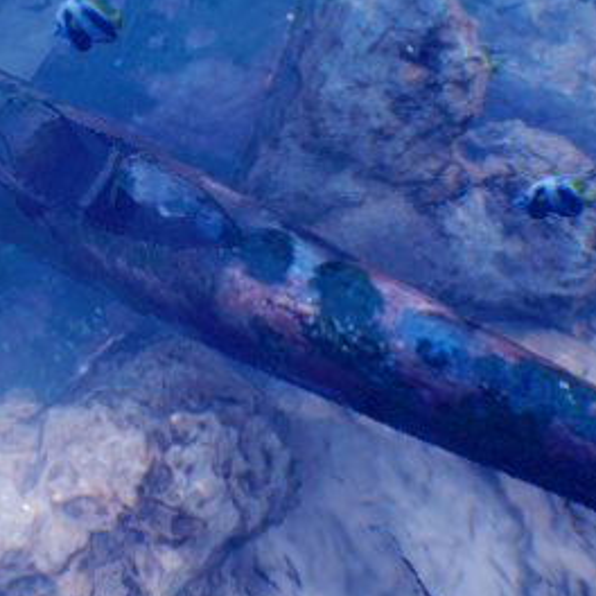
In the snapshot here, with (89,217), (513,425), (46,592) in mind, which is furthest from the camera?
(89,217)

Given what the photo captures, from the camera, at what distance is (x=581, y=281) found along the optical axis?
5.90 meters

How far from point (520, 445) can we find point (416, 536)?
1223mm

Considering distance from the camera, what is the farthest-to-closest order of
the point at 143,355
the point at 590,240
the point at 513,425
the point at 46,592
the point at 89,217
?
the point at 590,240 → the point at 143,355 → the point at 89,217 → the point at 46,592 → the point at 513,425

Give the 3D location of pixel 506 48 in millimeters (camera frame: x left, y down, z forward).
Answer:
(-2254, -2809, 8328)

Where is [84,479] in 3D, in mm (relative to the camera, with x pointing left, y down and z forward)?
(1386, 1144, 4697)

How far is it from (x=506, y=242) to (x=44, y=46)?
18.4 feet

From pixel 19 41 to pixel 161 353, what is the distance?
486 centimetres

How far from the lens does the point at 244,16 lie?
23.1 feet

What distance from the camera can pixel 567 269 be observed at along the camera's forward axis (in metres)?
5.89

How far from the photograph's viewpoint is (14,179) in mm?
5457

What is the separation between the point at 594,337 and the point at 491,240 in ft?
13.7

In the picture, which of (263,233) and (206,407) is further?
(206,407)

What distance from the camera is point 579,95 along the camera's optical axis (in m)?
8.08

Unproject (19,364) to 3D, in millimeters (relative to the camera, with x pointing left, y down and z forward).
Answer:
(2441, 587, 6141)

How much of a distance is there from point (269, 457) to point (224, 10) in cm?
441

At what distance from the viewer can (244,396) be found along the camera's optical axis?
18.4ft

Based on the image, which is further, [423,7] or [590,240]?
[590,240]

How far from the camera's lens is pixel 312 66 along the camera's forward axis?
5.63 meters

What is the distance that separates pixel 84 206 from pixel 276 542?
8.78ft

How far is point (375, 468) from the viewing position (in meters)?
5.51

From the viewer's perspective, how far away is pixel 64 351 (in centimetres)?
616

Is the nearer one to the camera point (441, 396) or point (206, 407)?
point (441, 396)
